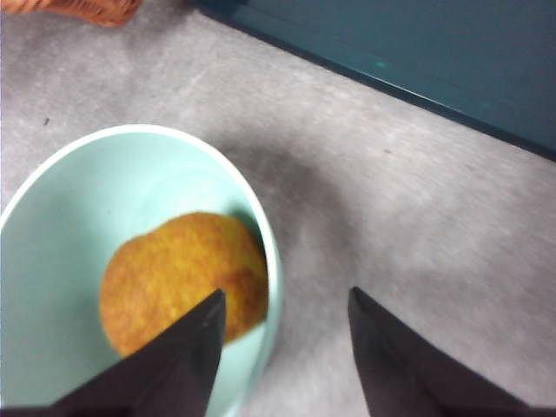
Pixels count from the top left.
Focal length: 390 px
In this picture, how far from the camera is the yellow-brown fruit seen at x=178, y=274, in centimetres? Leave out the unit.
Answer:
13.8
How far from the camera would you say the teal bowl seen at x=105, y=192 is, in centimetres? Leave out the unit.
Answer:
18.1
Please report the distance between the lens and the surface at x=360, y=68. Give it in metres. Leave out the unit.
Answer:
0.183
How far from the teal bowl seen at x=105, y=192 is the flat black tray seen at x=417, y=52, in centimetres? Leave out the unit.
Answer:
15.6
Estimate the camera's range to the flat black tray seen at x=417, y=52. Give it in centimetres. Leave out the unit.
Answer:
18.0
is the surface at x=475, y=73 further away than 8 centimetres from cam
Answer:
yep
